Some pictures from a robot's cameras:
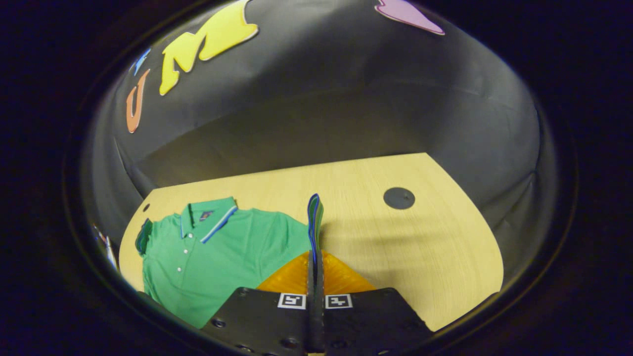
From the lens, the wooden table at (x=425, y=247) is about 0.18 meters away.
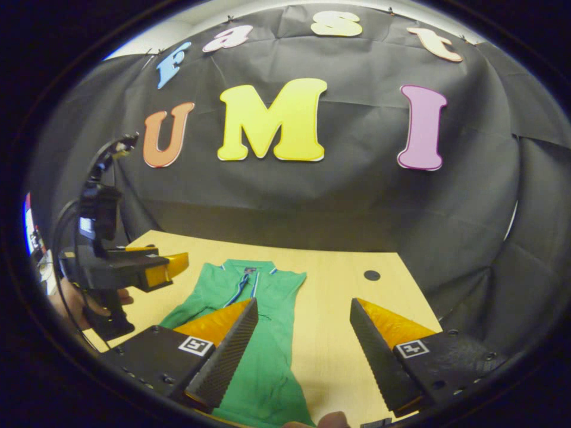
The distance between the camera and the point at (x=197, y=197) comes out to 0.68 meters.
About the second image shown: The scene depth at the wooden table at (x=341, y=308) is 0.38 meters.
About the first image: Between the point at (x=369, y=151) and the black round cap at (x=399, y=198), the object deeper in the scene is the point at (x=369, y=151).
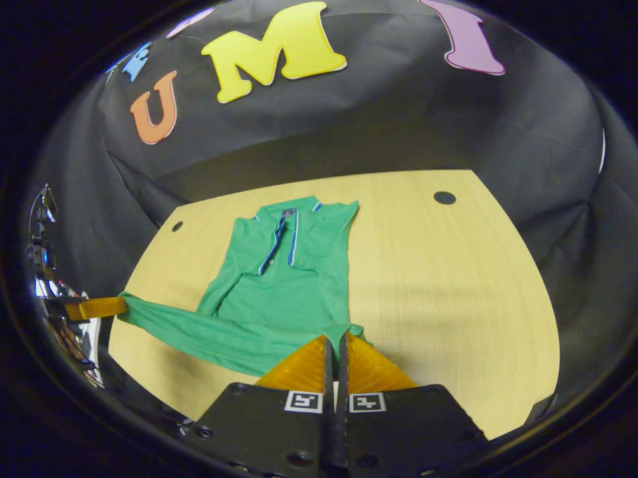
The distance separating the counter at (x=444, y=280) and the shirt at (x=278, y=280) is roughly 0.27 meters.
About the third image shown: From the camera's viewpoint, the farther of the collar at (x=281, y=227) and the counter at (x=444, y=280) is the collar.
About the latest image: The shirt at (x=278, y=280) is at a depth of 0.36 meters.
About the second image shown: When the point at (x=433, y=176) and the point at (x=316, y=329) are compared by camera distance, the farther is the point at (x=433, y=176).
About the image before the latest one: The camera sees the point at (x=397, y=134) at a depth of 0.48 meters.
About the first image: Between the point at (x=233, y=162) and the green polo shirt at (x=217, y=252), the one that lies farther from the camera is the point at (x=233, y=162).
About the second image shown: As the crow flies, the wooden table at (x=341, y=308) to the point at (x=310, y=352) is 0.15 meters.
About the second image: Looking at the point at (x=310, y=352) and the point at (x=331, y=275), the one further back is the point at (x=331, y=275).
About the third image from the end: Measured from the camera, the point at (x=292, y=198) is 0.31 meters away.
